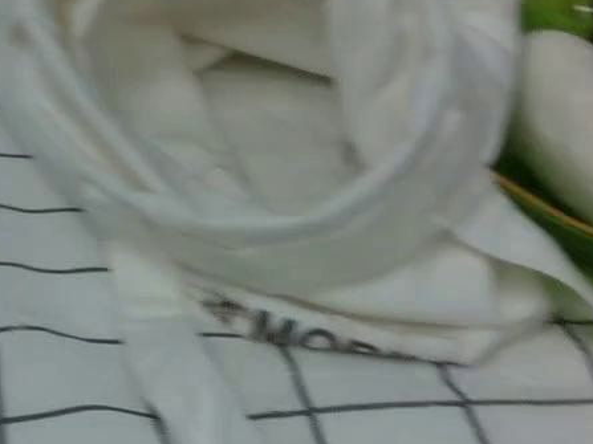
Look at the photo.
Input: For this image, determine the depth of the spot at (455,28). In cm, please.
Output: about 41.4 centimeters
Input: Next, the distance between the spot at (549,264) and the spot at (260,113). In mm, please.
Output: about 166 millimeters
